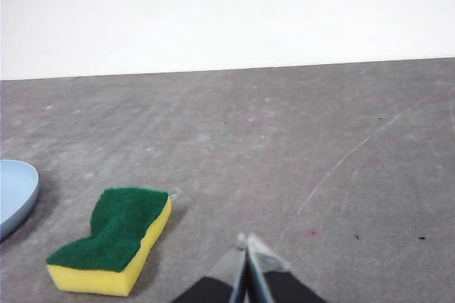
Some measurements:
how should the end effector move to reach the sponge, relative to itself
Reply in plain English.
The gripper-frame move from the fingertips to the sponge is 10.6 cm left, 7.7 cm down and 9.8 cm forward.
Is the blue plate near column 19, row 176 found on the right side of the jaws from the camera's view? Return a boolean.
False
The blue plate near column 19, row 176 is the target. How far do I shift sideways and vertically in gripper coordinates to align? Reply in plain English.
The sideways and vertical offset from the gripper's axis to the blue plate near column 19, row 176 is 27.0 cm left and 7.1 cm down.
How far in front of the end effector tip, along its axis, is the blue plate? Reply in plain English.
Along the tool axis, the blue plate sits beyond the tool tip by 26.5 cm.
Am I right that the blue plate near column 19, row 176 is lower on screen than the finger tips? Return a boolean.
False.
